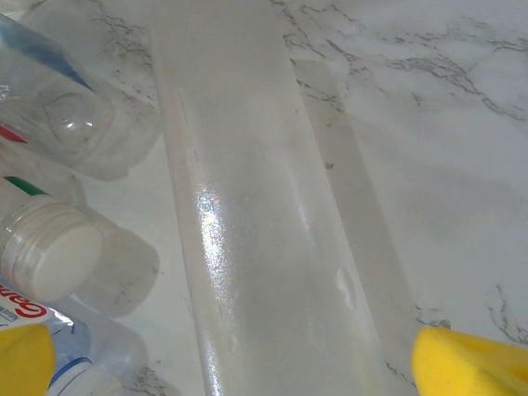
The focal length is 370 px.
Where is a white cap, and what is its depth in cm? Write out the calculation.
Position in the image: (54, 245)
Edge pixels: (21, 289), (79, 213)
Size in pixels = sqrt((79 - 21)^2 + (289 - 213)^2) = 96 px
Actual size: about 3.7 cm
Depth = focal length * actual size / size in pixels = 370 * 3.7 / 96 = 14.3 cm
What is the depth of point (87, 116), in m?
0.184
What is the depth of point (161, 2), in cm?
23.0
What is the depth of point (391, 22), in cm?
19.4
